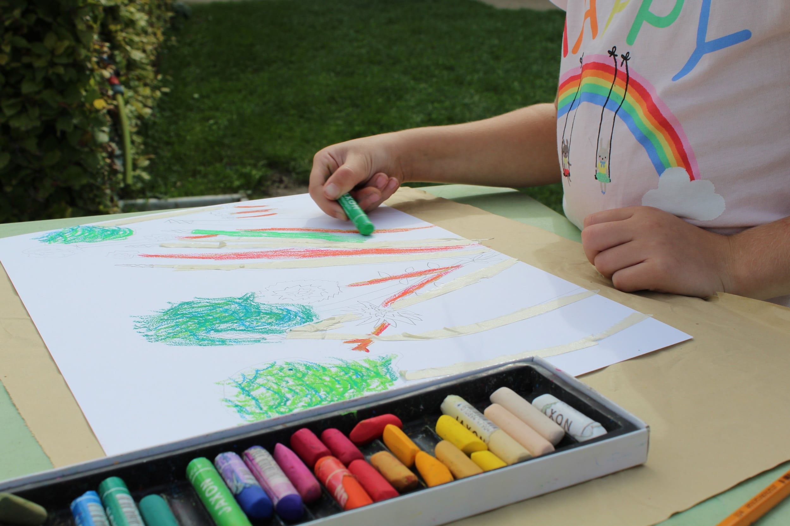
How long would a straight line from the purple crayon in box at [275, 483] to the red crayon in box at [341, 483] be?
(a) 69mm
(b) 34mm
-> (b) 34mm
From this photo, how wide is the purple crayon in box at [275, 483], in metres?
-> 0.013m
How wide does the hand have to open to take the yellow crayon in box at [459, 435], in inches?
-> 0.5in
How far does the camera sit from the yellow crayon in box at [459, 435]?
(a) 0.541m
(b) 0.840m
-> (a) 0.541m
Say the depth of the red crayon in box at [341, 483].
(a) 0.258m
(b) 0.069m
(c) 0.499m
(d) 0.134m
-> (c) 0.499m
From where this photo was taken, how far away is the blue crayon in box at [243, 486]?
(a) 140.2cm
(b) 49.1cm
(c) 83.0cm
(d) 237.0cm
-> (b) 49.1cm
